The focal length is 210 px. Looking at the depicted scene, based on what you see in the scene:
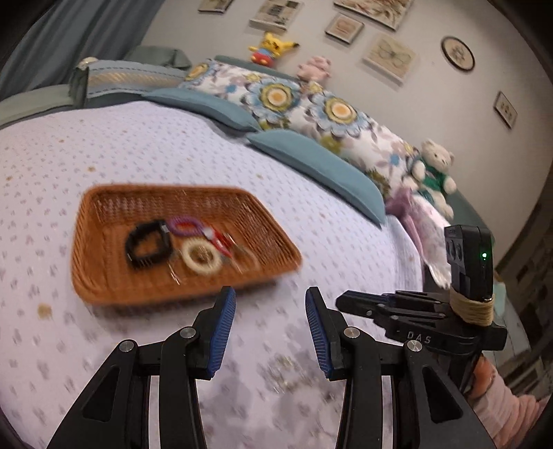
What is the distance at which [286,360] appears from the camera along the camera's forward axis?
0.758 feet

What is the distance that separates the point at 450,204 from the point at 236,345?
1.352 metres

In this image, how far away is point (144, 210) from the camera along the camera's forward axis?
0.930ft

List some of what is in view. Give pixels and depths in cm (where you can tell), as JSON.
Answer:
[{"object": "bedspread", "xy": [145, 148], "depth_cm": 47.7}, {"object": "black bracelet", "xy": [149, 244]}]

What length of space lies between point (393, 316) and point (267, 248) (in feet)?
0.743

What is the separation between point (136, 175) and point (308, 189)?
1.758ft

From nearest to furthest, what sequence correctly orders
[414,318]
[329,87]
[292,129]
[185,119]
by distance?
[414,318] < [185,119] < [292,129] < [329,87]

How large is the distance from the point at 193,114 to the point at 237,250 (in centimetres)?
80.0

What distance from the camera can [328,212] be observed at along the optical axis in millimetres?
654

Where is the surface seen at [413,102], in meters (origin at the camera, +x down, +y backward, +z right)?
(-0.818, -0.894, 0.863)

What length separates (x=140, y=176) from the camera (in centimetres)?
38.1

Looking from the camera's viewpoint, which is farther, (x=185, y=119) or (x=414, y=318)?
(x=185, y=119)

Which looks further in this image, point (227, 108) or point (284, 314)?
point (227, 108)

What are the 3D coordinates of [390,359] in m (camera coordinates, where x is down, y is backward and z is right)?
(0.048, -0.064, 0.046)

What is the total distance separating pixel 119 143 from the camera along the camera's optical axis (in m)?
0.438

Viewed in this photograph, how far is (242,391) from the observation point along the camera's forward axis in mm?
179

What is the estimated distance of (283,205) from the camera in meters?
0.581

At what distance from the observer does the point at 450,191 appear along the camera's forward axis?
0.898m
